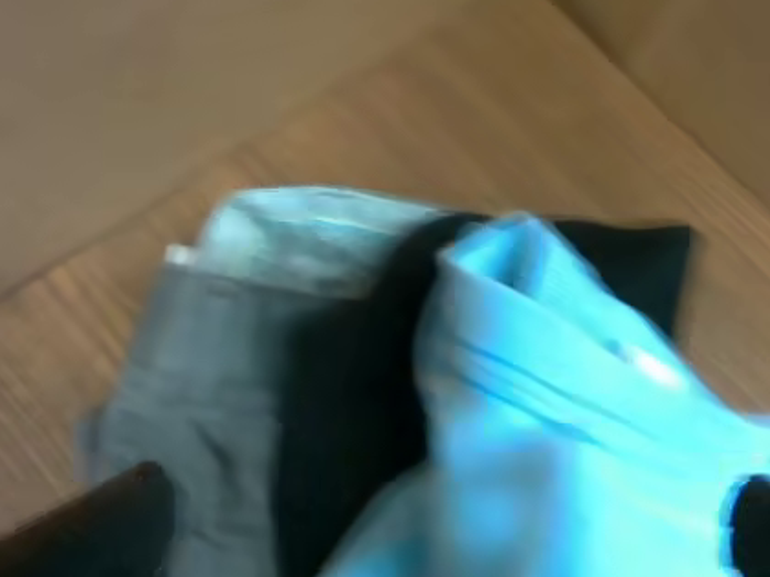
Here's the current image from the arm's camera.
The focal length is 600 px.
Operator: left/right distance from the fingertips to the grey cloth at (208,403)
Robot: Measured left/right from the fingertips, the grey cloth at (208,403) sits 4 inches left.
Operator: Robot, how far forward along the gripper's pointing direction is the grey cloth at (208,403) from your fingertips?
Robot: The axial distance from the jaws to the grey cloth at (208,403) is 4 inches.
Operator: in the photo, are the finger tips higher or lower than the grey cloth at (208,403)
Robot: The finger tips are lower in the photo.
